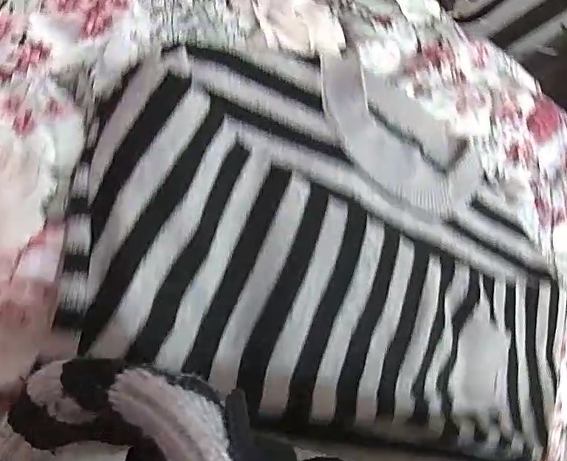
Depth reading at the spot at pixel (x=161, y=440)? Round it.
9 cm
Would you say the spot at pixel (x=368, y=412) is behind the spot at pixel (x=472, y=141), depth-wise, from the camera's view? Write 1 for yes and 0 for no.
0
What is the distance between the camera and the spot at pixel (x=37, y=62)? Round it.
22 cm
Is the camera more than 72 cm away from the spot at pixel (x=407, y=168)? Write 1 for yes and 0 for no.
0
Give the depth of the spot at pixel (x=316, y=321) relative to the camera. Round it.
26 cm
